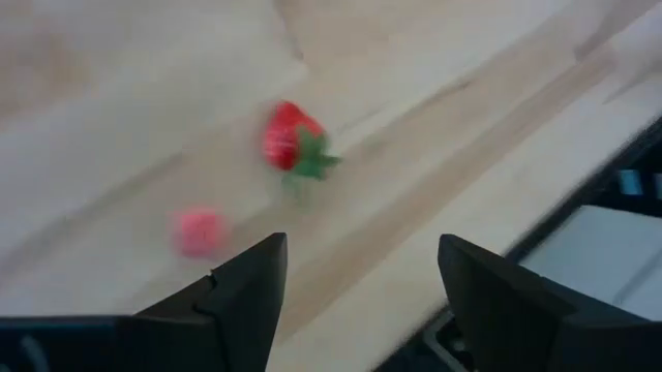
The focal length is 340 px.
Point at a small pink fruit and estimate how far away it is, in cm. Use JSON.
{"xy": [199, 231], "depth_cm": 18.4}
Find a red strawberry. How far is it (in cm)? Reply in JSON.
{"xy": [293, 140], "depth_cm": 19.5}
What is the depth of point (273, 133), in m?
0.191
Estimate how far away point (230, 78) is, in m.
0.181
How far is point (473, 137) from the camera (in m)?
0.250
